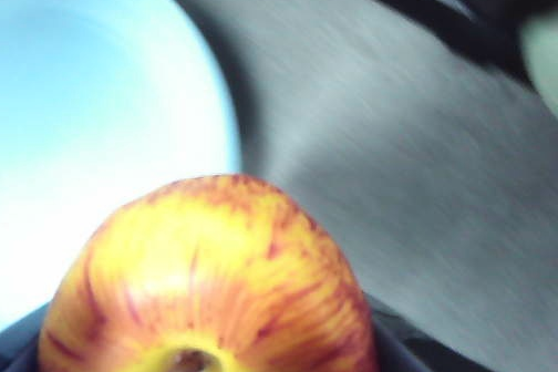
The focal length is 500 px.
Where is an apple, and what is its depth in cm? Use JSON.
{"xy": [209, 309], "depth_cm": 8.1}
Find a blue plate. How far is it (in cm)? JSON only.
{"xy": [34, 88], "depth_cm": 24.2}
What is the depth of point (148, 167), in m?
0.234
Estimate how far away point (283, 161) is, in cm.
22.7
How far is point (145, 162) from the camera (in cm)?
23.4
